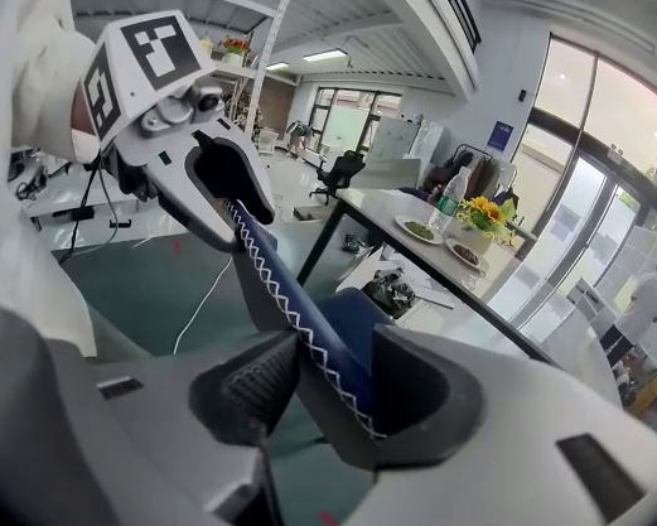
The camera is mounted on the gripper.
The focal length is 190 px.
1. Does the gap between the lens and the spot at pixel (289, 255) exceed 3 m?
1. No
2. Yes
1
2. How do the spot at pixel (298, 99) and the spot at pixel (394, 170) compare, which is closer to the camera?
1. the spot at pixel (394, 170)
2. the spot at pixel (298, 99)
1
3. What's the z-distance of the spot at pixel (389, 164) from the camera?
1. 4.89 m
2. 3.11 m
2
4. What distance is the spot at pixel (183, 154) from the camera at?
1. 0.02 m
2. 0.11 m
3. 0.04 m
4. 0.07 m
2
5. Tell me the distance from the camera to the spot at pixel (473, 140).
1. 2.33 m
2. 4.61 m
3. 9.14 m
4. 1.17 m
1
